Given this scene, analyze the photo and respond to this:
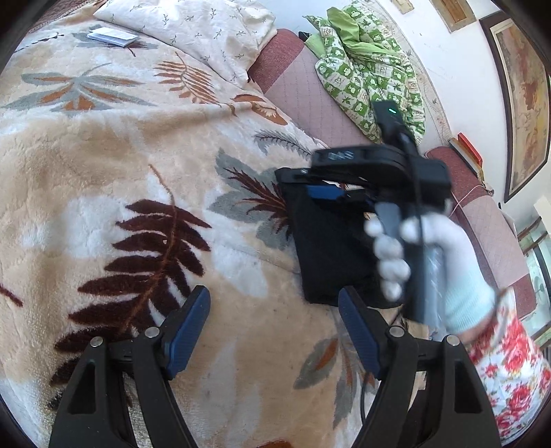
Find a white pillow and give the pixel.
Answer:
[193, 31]

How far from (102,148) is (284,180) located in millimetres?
192

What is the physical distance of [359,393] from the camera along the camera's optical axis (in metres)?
0.16

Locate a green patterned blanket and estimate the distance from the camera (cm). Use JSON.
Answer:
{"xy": [372, 69], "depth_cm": 41.3}

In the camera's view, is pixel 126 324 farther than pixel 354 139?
No

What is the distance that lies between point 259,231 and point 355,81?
1.708 ft

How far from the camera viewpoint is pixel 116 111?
102 millimetres

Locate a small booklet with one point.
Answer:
(110, 36)

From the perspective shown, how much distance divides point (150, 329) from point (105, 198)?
0.08m

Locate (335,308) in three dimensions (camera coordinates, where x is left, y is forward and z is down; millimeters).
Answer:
(-65, 209, 82)

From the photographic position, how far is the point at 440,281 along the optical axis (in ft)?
0.41

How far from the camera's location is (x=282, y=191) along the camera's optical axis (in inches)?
9.52

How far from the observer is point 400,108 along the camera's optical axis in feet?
1.39

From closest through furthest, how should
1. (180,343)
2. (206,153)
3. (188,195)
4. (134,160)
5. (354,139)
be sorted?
(180,343) → (134,160) → (188,195) → (206,153) → (354,139)

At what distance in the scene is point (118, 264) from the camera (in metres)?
0.09

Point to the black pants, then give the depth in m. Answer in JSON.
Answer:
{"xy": [327, 248], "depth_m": 0.217}

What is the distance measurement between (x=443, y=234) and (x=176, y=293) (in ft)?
0.62

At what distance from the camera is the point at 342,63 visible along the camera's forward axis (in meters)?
0.39

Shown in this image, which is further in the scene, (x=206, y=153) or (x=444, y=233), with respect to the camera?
(x=206, y=153)

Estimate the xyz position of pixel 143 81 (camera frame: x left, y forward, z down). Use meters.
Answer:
(0.150, 0.161, -0.171)

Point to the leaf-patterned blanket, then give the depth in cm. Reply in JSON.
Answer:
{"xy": [103, 155], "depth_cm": 9.2}

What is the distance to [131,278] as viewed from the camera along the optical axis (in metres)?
0.09
